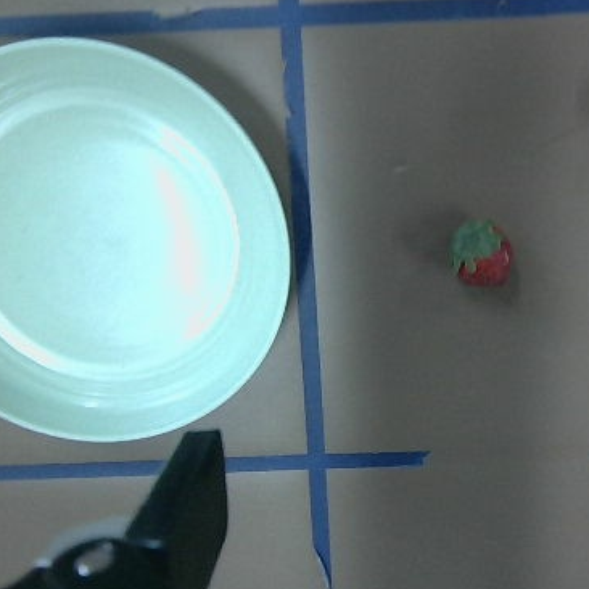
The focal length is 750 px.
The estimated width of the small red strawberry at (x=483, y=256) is 3 centimeters.
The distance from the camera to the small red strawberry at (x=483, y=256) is 37 centimeters.
